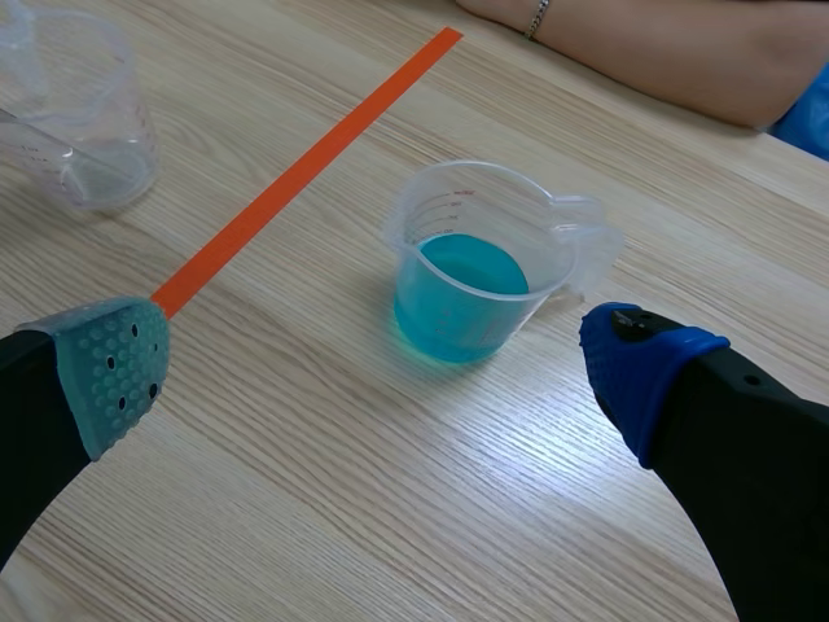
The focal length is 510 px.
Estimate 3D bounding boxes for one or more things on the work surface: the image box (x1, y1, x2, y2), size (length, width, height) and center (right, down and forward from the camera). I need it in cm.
- clear plastic measuring cup: [385, 162, 623, 362], [18.1, 8.9, 8.8], [7.2, -2.6, 30.1] cm

